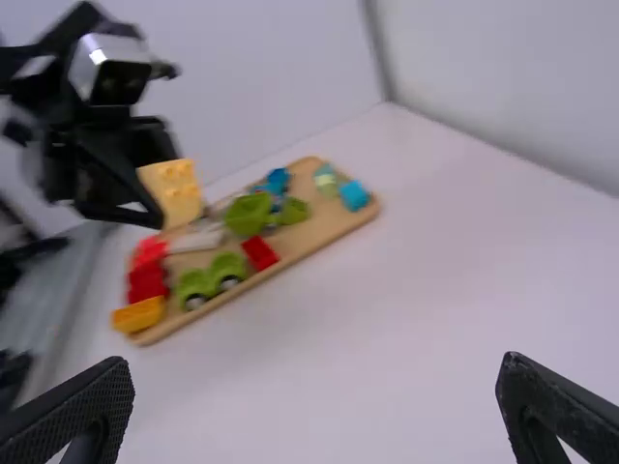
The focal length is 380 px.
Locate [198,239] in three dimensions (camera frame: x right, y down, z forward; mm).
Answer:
(-177, 4, 599)

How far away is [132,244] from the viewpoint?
28.07 inches

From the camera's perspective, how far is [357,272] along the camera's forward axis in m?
0.44

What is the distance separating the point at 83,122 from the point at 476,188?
0.44 meters

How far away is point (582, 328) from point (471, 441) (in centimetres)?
13.2

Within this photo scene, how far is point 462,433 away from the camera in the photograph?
0.889 feet

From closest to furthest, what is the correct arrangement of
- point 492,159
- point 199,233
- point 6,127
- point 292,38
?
point 6,127, point 492,159, point 199,233, point 292,38

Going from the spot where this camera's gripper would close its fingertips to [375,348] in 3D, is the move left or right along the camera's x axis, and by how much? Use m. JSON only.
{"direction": "right", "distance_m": 0.060}

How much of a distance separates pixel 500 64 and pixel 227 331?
49.0cm

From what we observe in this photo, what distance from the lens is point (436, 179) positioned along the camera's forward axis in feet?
1.77

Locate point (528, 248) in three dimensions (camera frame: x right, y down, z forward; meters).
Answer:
(0.222, 0.013, 0.383)

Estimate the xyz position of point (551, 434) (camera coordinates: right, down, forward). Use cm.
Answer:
(5.1, 4.2, 7.9)

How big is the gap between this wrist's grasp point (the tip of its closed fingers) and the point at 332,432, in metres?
0.24

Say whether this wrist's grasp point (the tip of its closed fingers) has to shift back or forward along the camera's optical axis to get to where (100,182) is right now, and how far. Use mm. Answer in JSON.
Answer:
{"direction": "forward", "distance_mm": 179}

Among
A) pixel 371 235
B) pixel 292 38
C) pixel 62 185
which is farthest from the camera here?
pixel 292 38

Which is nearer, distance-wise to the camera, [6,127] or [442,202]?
[6,127]

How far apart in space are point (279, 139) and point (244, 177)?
114mm

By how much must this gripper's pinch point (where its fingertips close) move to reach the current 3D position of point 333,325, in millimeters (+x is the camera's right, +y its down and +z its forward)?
(22, 57, 296)

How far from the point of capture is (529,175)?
18.71 inches

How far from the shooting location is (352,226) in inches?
19.82

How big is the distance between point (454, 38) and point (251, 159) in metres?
0.44

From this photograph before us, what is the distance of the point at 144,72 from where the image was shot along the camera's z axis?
26.2cm

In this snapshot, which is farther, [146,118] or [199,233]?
[199,233]

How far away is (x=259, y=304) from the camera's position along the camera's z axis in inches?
17.88

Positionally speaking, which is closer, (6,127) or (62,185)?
(62,185)

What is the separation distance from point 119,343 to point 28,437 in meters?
0.48

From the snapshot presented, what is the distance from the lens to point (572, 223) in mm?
391
